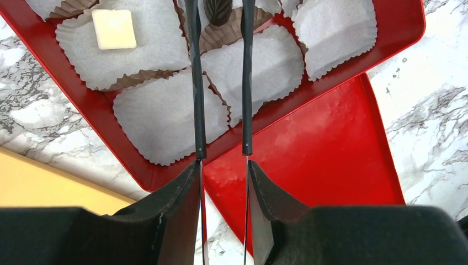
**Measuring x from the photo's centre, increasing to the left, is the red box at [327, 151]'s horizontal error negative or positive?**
negative

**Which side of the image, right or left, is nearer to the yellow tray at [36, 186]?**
left

